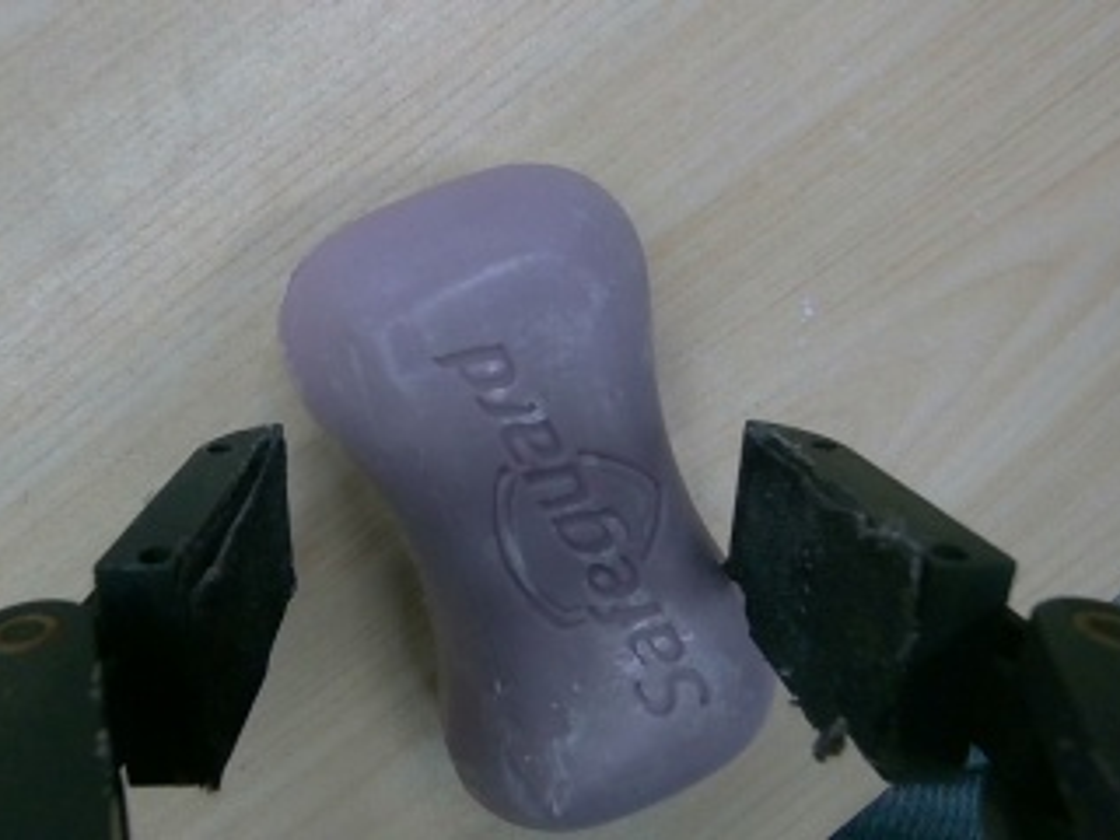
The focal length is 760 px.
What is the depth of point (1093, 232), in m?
0.14
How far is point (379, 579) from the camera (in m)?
0.13
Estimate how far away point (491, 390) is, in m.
0.10
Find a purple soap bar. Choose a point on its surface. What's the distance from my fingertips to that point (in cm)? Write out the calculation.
Where the fingertips would meet: at (516, 470), depth ≈ 11.4 cm
Purple soap bar: at (470, 320), depth ≈ 9.9 cm
Ahead = object depth − fingertip depth = 9.9 − 11.4 = -1.5 cm
Right of the fingertips ≈ -0.7 cm
Down from the fingertips ≈ -2.0 cm
Straight-line distance = √(ahead² + right² + down²) = √((-1.5)² + (-0.7)² + (-2.0)²) = 2.6 cm
